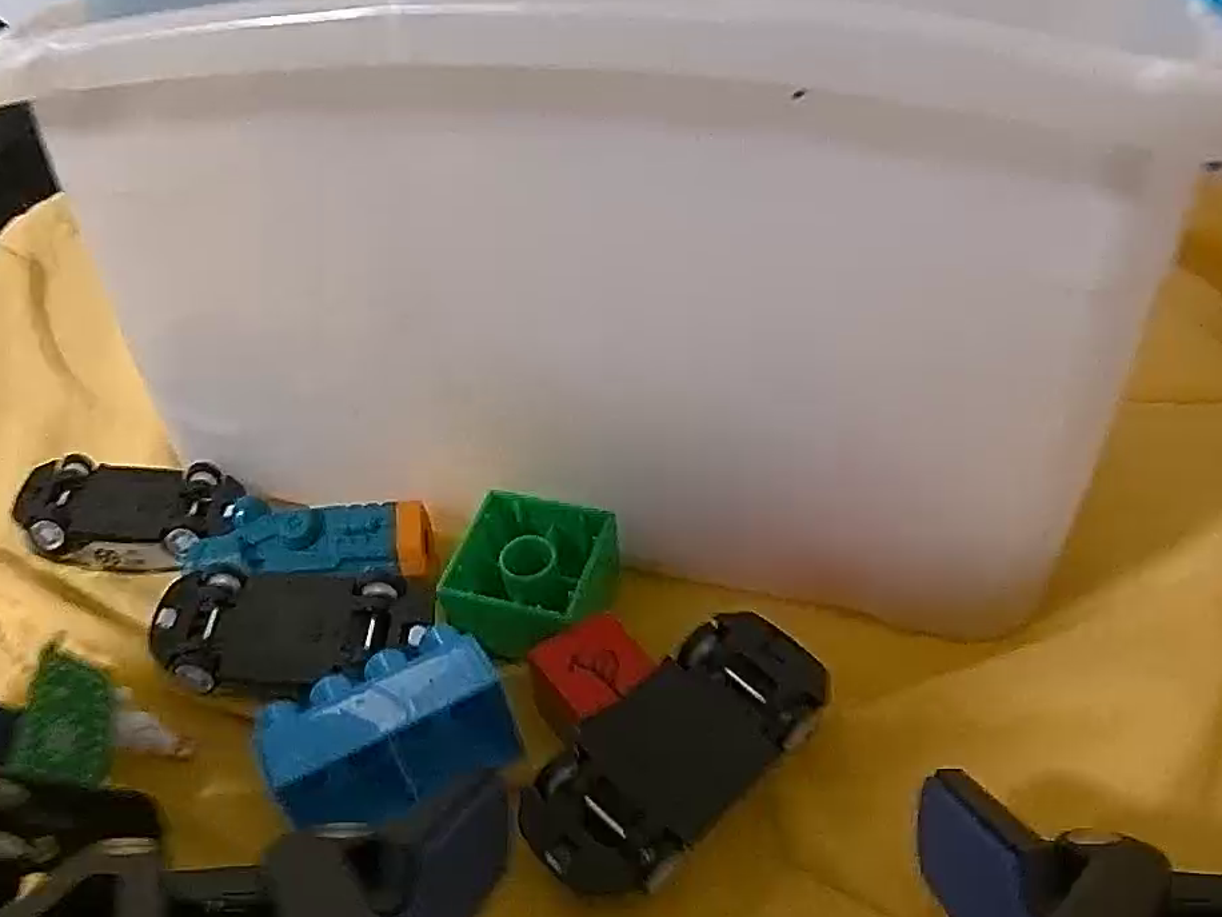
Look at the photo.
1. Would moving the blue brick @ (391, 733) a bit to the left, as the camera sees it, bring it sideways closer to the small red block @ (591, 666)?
no
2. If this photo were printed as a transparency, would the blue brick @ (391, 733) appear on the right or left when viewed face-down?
right
